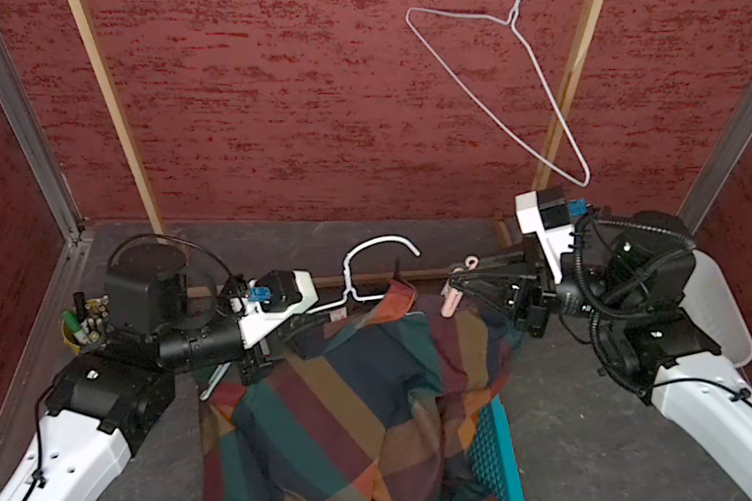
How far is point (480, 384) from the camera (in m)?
0.73
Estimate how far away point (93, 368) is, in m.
0.53
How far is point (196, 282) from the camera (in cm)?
55.8
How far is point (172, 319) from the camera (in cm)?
57.1
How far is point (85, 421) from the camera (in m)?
0.50
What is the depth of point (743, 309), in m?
1.06
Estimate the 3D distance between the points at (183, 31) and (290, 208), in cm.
39.2
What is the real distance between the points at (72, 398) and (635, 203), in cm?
107.5
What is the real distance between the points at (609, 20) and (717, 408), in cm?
64.6
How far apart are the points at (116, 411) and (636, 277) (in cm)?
46.3
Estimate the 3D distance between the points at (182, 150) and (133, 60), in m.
0.18
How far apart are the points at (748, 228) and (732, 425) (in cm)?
71.1
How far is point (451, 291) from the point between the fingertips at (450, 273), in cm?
2.1
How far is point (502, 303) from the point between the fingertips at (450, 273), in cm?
6.3
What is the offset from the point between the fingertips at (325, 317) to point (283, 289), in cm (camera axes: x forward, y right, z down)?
-13.5, -3.1, -3.1
